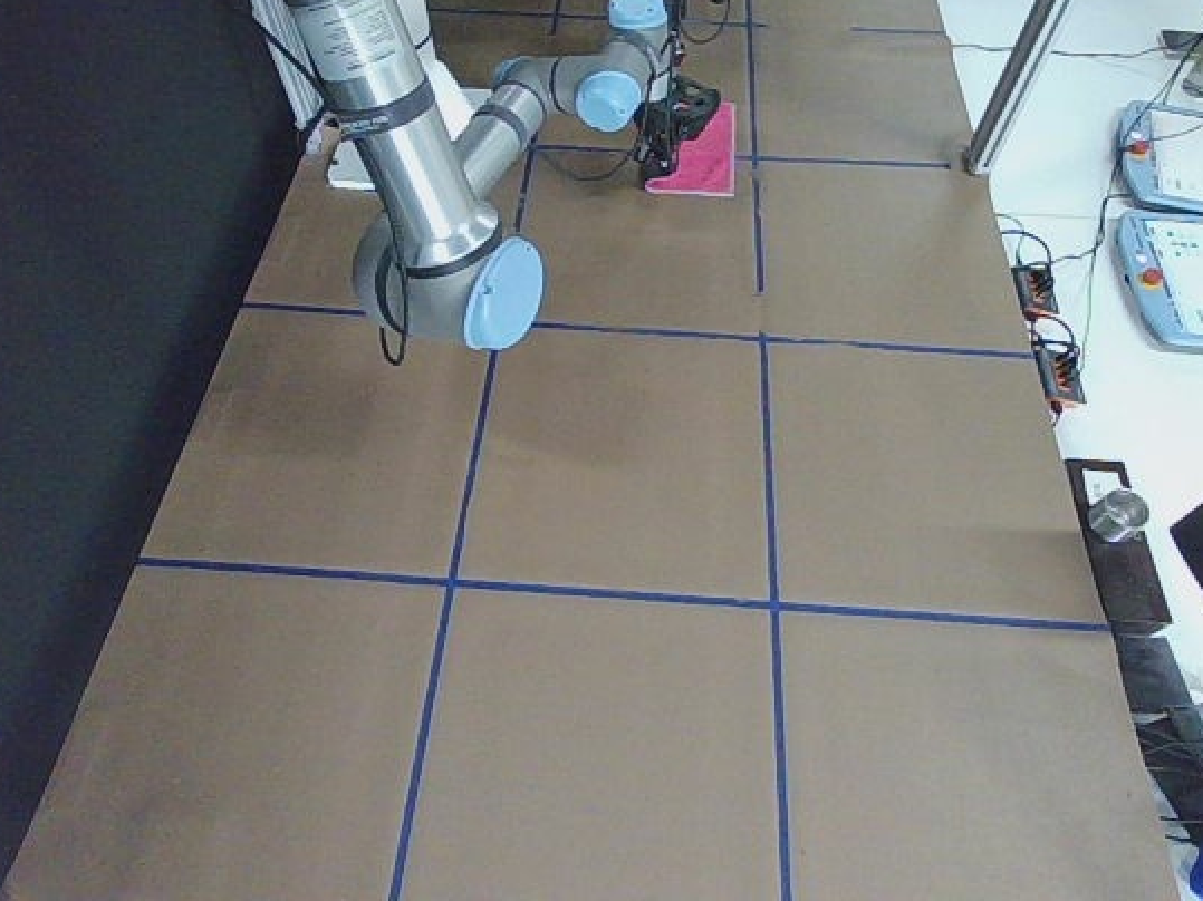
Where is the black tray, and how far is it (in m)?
(1125, 572), 1.071 m
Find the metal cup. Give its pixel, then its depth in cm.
(1112, 518), 108.1 cm
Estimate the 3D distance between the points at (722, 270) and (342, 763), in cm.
85.7
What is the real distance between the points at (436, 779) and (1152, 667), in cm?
88.3
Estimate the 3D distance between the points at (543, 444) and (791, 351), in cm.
39.4
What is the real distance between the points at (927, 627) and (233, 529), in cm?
87.7
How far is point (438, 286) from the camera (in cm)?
81.4
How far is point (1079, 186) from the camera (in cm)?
158.0
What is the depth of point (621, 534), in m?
1.061
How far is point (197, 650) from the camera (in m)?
0.978
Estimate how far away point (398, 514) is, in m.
1.079
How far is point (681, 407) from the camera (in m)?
1.173
